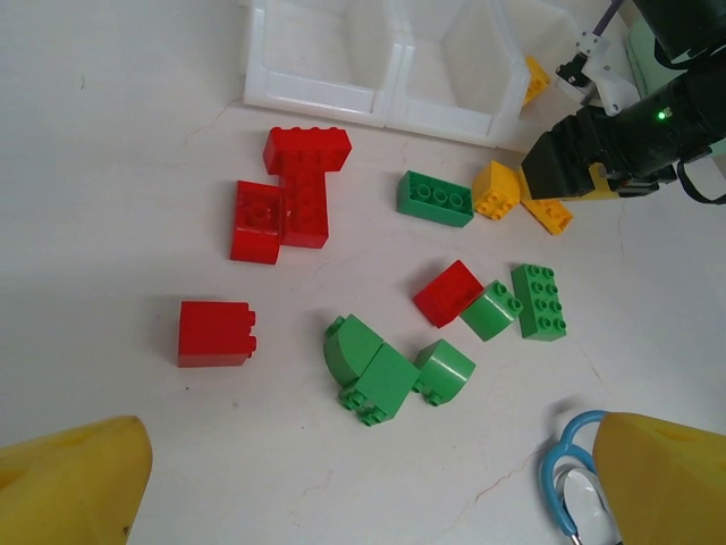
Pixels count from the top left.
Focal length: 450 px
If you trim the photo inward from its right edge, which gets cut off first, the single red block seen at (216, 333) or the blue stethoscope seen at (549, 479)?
The blue stethoscope.
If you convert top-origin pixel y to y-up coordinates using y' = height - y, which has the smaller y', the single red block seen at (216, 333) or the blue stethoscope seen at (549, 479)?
The blue stethoscope.
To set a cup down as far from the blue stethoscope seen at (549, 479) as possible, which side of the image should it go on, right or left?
Left.
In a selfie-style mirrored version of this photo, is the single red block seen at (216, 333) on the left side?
No.
